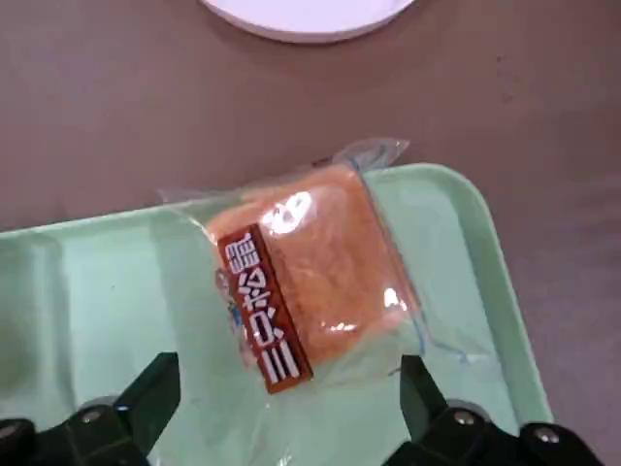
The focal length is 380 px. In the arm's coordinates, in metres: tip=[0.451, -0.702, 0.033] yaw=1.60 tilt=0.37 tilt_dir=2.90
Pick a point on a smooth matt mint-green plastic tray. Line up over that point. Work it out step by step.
Smooth matt mint-green plastic tray: pixel (102, 293)
Where the gripper would land: (292, 360)
Error right in the image ≈ -0.094 m
Error up in the image ≈ 0.029 m
Image right, in the arm's axes = (cos(yaw), sin(yaw)) = (cos(1.60), sin(1.60)) = (-0.029, 1.000)
Image up, in the arm's axes = (-sin(yaw), cos(yaw)) = (-1.000, -0.029)
Move = error right × image right + error up × image up = -0.094 × (-0.029, 1.000) + 0.029 × (-1.000, -0.029) = (-0.026, -0.095) m
New position = tip + move = (0.451, -0.702) + (-0.026, -0.095) = (0.425, -0.797) m
Length of the move = √((-0.026)² + (-0.095)²) = 0.098 m
Lined up already (within 0.02 m)? 0.098 ≥ 0.02, so no
